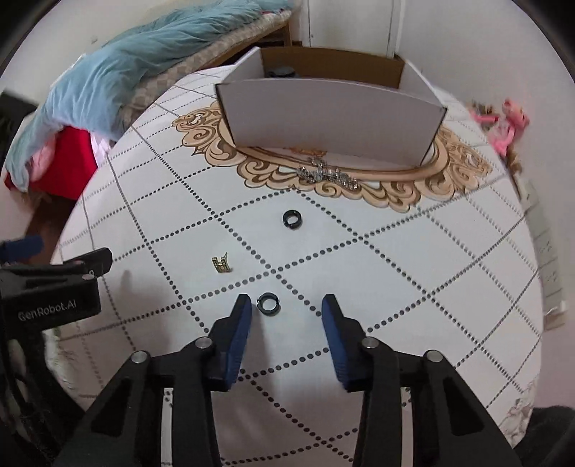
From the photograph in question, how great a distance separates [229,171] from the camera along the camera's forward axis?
183 mm

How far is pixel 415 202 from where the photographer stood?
0.158 metres

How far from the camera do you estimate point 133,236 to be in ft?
0.529

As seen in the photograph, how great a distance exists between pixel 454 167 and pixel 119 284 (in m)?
0.337

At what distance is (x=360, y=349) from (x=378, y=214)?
0.110 meters

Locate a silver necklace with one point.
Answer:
[325,175]

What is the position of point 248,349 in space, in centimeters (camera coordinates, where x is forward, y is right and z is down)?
(12.0, -2.2, 6.3)

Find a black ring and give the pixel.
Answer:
(268,302)

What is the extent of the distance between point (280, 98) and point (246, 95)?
0.027 m

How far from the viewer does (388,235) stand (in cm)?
14.6

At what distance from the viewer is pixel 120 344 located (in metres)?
0.121

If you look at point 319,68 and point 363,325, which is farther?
point 319,68

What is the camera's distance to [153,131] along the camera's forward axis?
0.768 ft

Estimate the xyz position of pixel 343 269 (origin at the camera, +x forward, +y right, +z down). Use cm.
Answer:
(13.8, 3.7, 1.6)

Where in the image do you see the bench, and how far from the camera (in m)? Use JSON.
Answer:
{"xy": [413, 259], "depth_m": 0.137}

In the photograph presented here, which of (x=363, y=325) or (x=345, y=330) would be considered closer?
(x=345, y=330)

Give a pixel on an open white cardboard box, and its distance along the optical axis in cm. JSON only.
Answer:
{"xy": [331, 119], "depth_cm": 15.2}

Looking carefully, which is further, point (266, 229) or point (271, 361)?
point (266, 229)

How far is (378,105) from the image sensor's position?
0.130 m

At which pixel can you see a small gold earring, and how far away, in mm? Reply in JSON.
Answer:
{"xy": [223, 266], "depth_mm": 140}

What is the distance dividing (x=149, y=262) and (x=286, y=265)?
108mm

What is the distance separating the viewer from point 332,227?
0.152m
